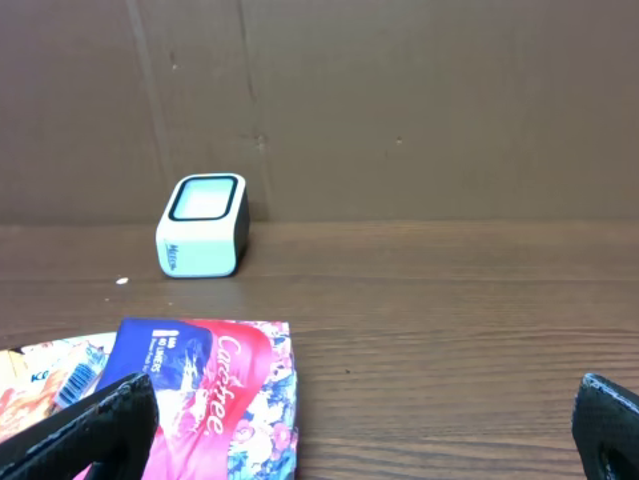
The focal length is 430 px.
Prompt: Left or right of the claw is the package @ column 216, row 364?
1: right
2: left
Response: 2

Prompt: The package @ column 216, row 364: how far in front of the fingers, along the direction the hand points?
1: 8.3 inches
2: 5.6 inches
Response: 2

